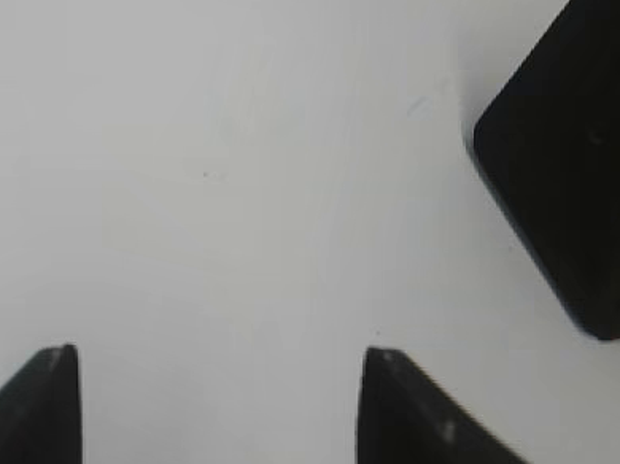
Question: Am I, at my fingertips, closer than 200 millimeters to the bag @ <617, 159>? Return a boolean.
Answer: False

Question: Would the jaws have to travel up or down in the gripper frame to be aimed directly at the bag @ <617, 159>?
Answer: Down

